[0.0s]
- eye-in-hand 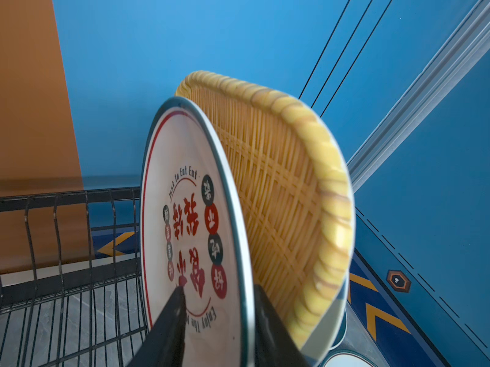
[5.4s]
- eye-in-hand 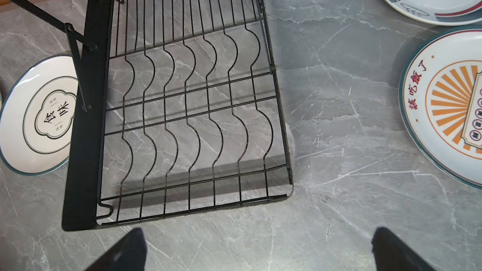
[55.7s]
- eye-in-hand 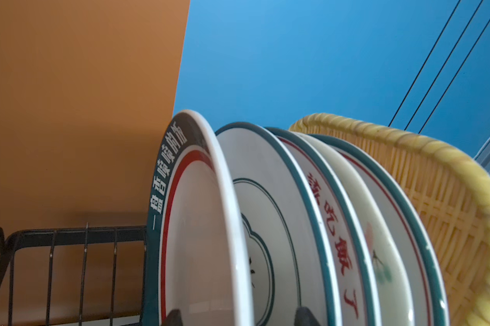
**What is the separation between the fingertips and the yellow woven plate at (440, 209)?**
Approx. 127mm

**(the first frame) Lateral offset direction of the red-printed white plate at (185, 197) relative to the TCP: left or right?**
Left

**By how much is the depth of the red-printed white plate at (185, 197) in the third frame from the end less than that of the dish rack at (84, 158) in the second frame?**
167mm

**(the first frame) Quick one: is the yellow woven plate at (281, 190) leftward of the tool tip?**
No

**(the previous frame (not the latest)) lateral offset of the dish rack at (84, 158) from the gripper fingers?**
Left 247mm

